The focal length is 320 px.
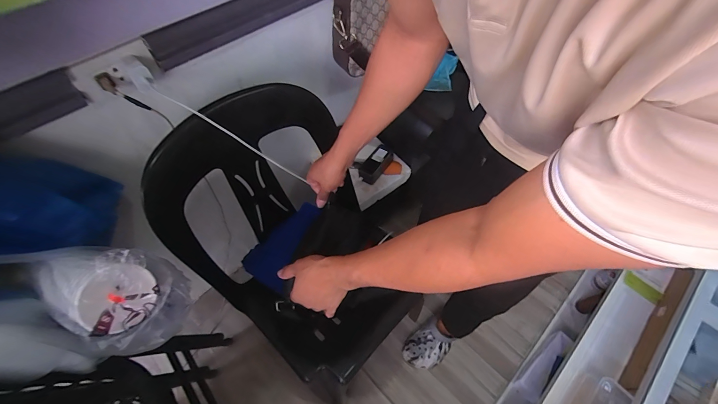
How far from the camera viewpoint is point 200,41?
1.822 ft

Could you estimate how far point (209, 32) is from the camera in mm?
561

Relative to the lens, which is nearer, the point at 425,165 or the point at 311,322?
the point at 311,322

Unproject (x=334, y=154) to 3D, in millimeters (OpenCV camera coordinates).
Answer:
(-44, -87, 583)

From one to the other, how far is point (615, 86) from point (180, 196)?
57.2cm

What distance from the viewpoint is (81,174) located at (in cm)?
53.1

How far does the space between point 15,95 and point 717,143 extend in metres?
0.651

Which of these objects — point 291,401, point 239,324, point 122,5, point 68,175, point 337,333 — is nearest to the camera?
point 122,5

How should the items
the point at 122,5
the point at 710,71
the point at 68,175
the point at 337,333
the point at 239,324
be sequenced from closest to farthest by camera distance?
the point at 710,71
the point at 122,5
the point at 68,175
the point at 337,333
the point at 239,324

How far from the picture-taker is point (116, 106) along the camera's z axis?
532 millimetres

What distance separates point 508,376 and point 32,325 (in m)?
1.151

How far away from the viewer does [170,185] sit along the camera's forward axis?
518mm

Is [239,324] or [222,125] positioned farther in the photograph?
[239,324]

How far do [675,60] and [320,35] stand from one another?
75.1 centimetres

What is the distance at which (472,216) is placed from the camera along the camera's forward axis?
1.038 ft

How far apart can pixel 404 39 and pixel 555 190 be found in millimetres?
317

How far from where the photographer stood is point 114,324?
0.361 metres

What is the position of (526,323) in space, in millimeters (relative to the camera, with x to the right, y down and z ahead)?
(565, 411, 1076)

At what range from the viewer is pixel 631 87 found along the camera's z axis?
0.459ft

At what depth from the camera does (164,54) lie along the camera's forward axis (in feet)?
1.729

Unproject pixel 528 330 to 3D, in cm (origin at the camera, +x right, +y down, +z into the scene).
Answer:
(56.9, 43.1, 106.5)

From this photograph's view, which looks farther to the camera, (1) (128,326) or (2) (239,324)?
(2) (239,324)

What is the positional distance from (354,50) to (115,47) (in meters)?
0.446
